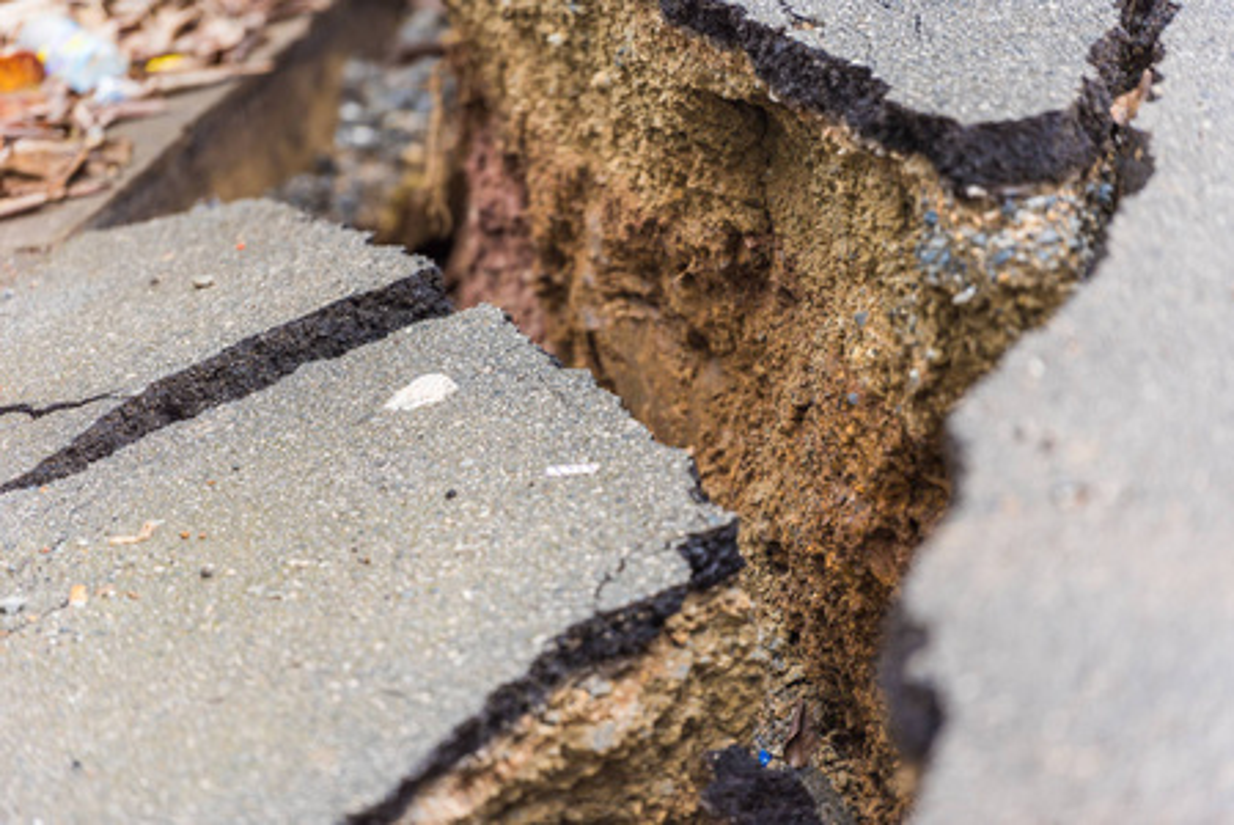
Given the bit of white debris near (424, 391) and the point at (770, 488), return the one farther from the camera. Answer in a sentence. Measured from the camera, the farther of the bit of white debris near (424, 391) and the point at (770, 488) is the point at (770, 488).
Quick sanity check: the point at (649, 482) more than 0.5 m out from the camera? yes
